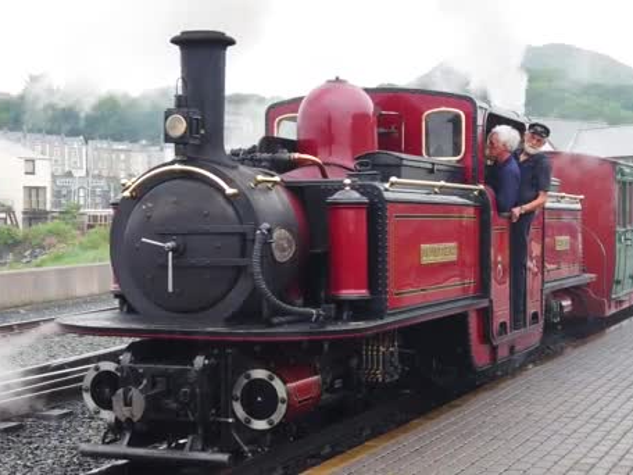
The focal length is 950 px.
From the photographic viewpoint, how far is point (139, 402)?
6.09m

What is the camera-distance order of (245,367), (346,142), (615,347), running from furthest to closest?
(615,347)
(346,142)
(245,367)

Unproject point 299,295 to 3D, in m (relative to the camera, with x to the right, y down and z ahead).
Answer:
(-0.12, 0.41, 6.81)

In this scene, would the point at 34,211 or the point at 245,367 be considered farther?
the point at 34,211

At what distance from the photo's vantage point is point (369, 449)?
6538mm

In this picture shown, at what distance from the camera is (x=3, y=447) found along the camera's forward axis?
7.25 meters

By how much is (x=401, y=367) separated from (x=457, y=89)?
671cm

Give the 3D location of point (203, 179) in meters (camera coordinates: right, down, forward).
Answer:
(-0.76, -0.39, 6.39)

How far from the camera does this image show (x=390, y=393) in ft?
28.9

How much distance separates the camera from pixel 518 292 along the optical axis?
9.05 meters

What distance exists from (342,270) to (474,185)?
2.24 meters

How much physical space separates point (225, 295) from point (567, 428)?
2.78 meters

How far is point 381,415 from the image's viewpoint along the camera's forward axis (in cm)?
792

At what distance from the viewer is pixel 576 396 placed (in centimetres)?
830

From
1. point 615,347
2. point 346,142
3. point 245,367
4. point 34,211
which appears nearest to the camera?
point 245,367

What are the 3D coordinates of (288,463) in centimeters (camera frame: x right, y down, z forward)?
(-20, 156, 659)

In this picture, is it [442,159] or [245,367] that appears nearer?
[245,367]

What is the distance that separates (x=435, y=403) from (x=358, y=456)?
8.44 ft

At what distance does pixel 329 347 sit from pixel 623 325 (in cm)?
824

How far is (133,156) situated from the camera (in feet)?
258

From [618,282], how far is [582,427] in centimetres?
699

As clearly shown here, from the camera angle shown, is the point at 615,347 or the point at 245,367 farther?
the point at 615,347

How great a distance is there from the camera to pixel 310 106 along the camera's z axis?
24.5 ft
